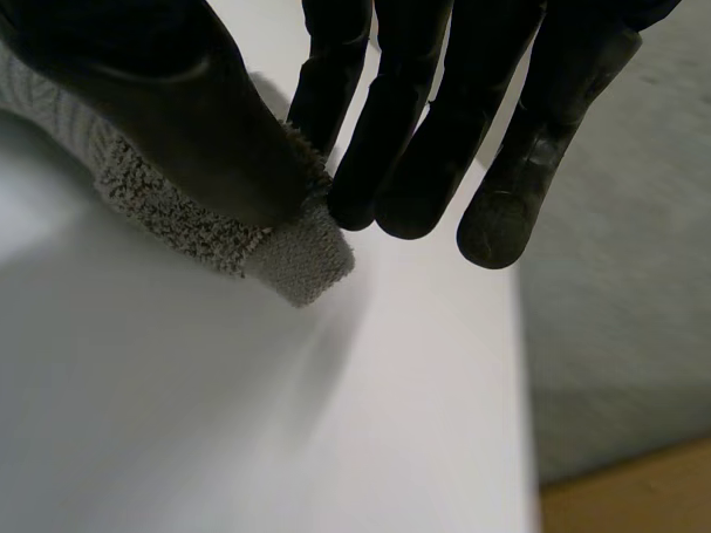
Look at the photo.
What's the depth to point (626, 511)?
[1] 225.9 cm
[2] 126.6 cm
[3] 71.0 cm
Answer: 3
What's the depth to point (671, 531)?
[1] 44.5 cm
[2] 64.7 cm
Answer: 2
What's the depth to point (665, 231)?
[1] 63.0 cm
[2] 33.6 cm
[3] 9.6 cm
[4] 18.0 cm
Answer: 1
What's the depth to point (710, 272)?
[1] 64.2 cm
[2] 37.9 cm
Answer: 1
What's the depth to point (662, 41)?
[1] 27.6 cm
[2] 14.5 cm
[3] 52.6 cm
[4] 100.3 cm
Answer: 3
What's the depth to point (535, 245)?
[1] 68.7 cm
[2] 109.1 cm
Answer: 1
